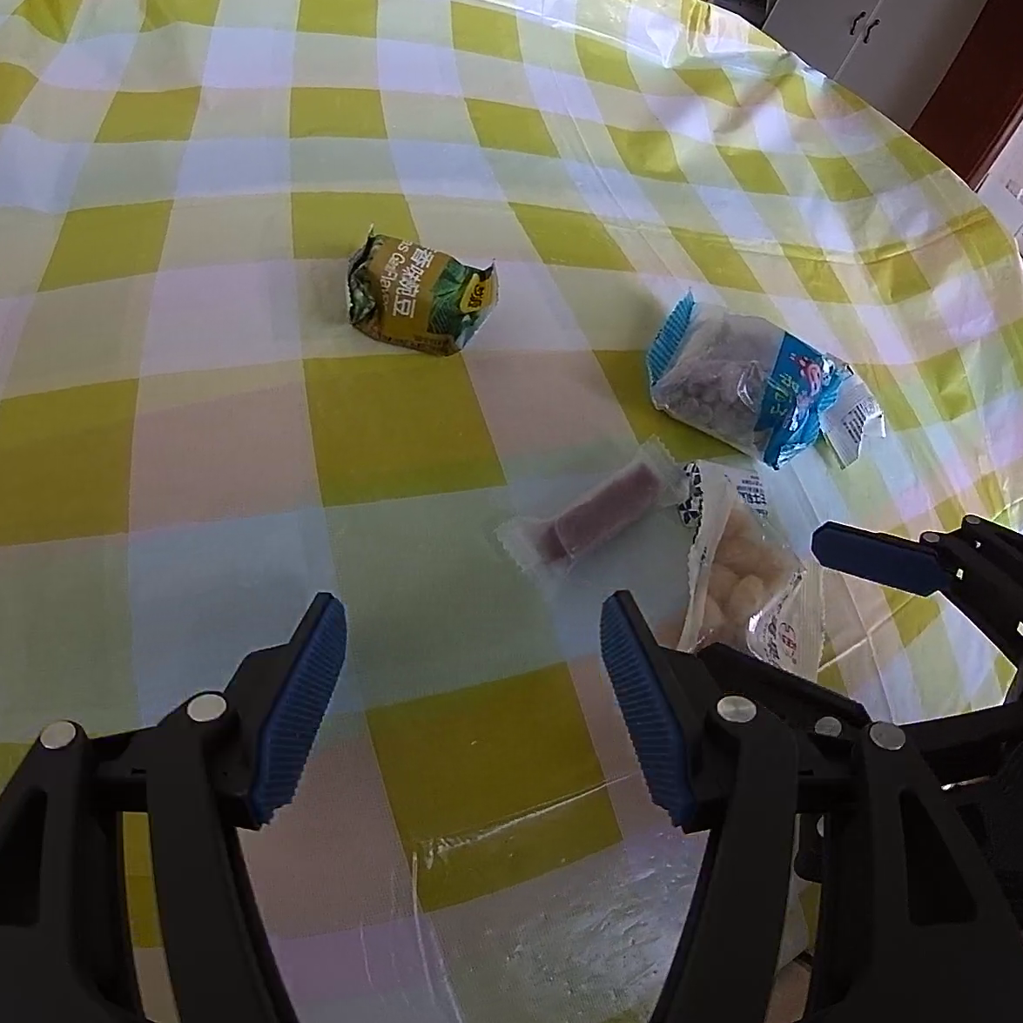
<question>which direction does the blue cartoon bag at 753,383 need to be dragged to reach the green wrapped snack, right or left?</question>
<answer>left</answer>
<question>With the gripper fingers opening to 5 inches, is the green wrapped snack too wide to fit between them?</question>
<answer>no</answer>
